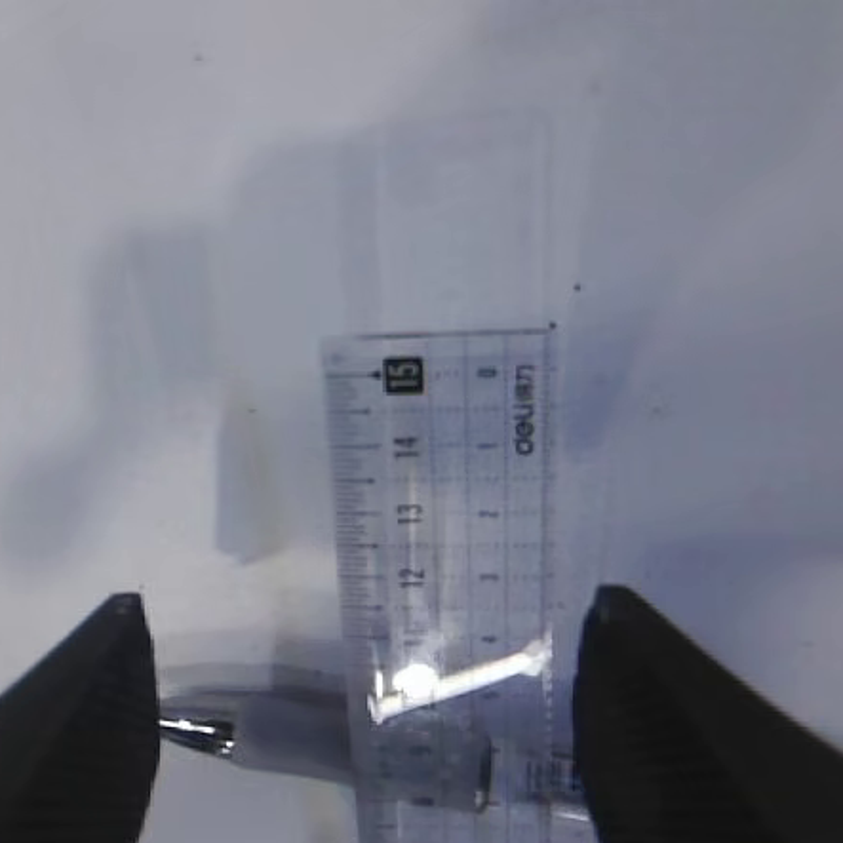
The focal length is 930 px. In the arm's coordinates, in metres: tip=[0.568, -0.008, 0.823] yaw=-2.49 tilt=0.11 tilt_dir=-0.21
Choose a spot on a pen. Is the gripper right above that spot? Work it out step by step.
Pen: pixel (332, 731)
Going straight down, the gripper lands at: (365, 573)
Offset right in the image: about -0.006 m
Offset up in the image: about -0.032 m
Image right, in the arm's axes = (cos(yaw), sin(yaw)) = (cos(-2.49), sin(-2.49)) = (-0.795, -0.606)
Image up, in the arm's axes = (-sin(yaw), cos(yaw)) = (0.606, -0.795)
Move = offset right * image right + offset up * image up = -0.006 * (-0.795, -0.606) + (-0.032) * (0.606, -0.795) = (-0.015, 0.029) m
Goal = tip + move = (0.568, -0.008) + (-0.015, 0.029) = (0.553, 0.021) m
Distance to move = sqrt((-0.015)^2 + 0.029^2) = 0.033 m
Lined up (within 0.02 m)? 0.033 >= 0.02, so no
